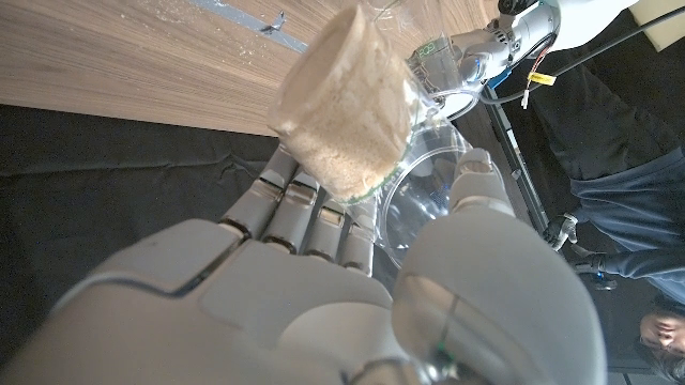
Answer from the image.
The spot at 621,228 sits 1.130 meters from the camera.
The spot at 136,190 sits 0.405 meters from the camera.
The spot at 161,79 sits 0.370 meters from the camera.
